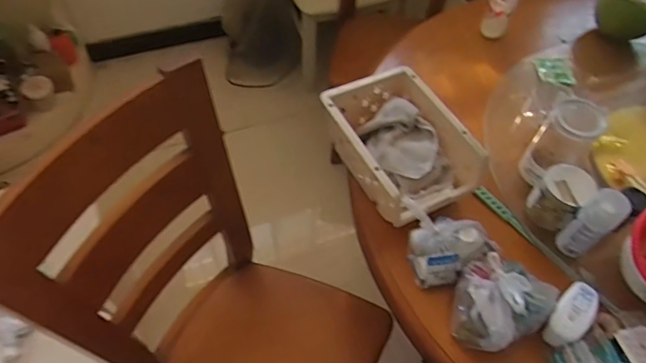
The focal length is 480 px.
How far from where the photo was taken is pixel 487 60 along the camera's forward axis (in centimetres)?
112.8

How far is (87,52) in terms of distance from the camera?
2.05 meters

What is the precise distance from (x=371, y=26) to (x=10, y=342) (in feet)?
4.43

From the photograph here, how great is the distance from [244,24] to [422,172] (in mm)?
1547

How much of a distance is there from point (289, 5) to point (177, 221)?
138.6 cm

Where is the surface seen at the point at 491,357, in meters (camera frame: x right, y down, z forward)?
(0.260, 0.271, 0.731)

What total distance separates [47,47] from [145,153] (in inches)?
53.11

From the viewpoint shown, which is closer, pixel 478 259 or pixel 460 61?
pixel 478 259

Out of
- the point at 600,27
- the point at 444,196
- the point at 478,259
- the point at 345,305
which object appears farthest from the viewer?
the point at 600,27

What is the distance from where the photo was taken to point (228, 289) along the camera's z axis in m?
1.18

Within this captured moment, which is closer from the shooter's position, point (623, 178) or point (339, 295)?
point (623, 178)

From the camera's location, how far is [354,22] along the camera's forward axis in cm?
164.4

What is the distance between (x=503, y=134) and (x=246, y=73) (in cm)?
160.6

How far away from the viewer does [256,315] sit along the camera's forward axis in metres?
1.12

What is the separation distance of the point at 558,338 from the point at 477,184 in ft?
0.91

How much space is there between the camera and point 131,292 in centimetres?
88.9

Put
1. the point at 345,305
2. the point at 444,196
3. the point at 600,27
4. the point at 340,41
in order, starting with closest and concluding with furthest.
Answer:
the point at 444,196 → the point at 345,305 → the point at 600,27 → the point at 340,41

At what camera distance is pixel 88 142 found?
68.7cm

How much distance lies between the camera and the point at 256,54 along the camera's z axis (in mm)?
2268

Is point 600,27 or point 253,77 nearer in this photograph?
point 600,27

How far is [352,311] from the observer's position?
41.92 inches

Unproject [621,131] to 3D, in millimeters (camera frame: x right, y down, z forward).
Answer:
(630, -105, 1003)

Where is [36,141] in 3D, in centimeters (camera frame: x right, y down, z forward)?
(-113.2, -15.9, 187.5)
